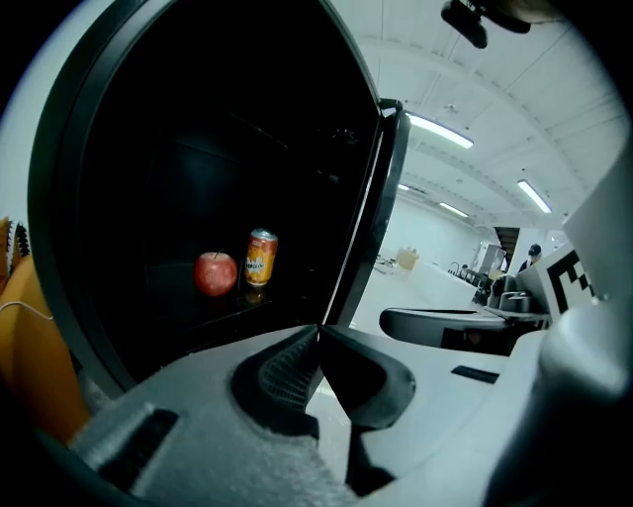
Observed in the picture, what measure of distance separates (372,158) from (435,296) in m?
3.08

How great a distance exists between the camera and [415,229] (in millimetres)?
4803

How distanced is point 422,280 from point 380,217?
332.6cm

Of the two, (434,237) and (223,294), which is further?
(434,237)

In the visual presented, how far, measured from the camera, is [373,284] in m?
2.54

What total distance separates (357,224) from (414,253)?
5.48 meters

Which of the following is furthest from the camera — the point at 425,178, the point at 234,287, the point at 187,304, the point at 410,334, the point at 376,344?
the point at 425,178

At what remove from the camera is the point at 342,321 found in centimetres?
31.4

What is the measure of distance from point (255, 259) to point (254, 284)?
0.06m

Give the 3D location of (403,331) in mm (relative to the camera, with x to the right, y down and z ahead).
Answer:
(72, 65, 106)

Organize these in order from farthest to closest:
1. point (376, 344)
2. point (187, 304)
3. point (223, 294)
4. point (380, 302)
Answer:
point (380, 302)
point (223, 294)
point (187, 304)
point (376, 344)

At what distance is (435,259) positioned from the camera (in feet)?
15.08

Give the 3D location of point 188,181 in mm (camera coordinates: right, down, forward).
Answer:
(-290, -162, 257)

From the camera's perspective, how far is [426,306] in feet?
7.21

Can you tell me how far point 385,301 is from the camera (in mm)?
2069

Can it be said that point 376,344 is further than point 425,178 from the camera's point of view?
No

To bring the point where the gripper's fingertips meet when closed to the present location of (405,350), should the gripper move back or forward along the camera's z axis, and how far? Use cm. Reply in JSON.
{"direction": "back", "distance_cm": 4.9}

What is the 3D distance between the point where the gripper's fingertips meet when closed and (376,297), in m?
2.29

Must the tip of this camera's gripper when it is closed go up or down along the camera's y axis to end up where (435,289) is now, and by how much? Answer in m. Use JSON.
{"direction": "down", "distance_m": 0.628}

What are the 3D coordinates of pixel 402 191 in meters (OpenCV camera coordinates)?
(3.056, -2.215, 4.727)

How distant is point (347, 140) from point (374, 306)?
2034 mm

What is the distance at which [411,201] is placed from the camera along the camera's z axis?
4805 mm

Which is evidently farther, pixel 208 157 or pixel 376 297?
pixel 376 297

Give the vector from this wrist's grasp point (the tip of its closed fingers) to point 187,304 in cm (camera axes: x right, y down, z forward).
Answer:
(-21.6, 2.9, 8.0)

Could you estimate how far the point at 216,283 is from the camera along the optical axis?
215 millimetres

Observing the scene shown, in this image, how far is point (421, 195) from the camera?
4.40 m

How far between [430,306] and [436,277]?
22.64 inches
